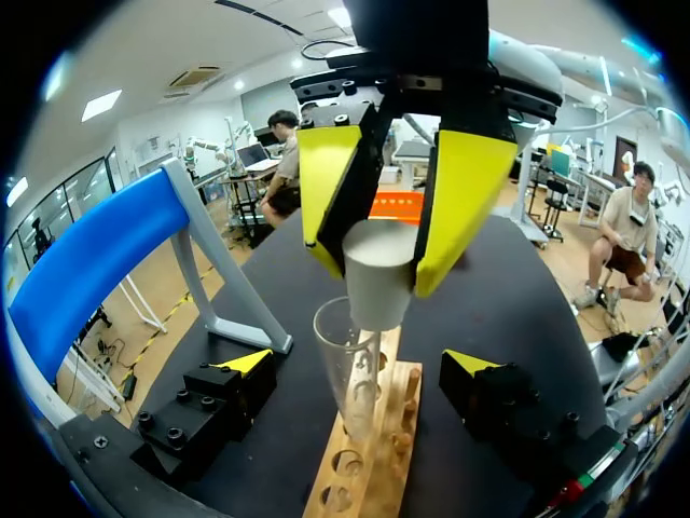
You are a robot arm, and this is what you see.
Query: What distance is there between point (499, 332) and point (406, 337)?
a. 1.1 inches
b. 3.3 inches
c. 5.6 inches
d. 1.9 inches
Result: c
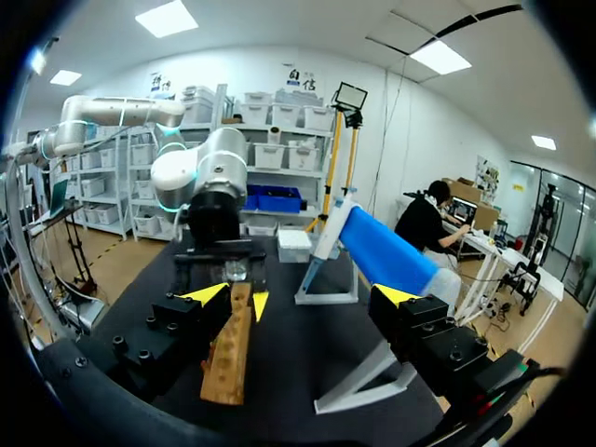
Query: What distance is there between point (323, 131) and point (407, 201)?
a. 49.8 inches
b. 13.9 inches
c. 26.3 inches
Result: a
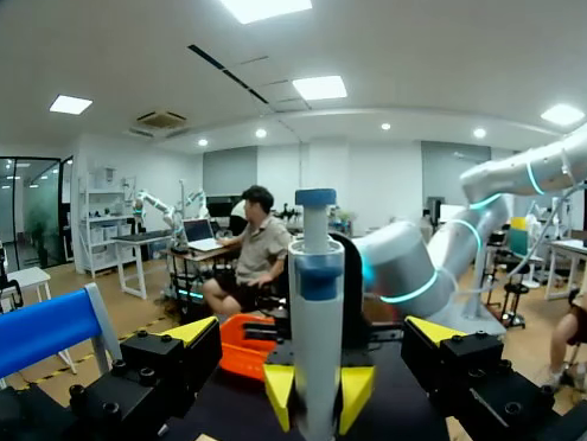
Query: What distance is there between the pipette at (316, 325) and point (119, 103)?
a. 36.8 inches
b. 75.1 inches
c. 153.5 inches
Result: c
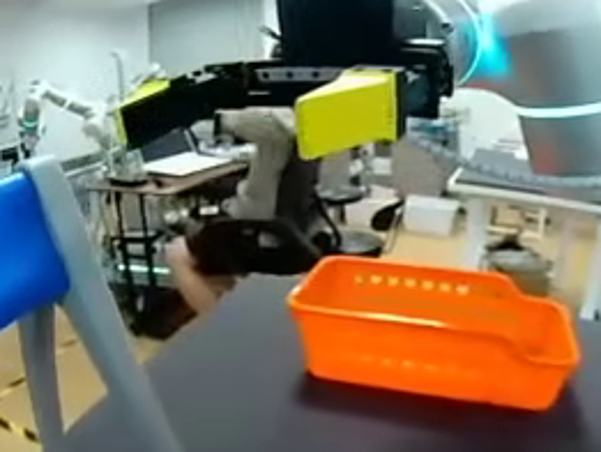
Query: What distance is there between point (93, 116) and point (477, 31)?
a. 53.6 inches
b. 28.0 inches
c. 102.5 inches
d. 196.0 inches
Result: c
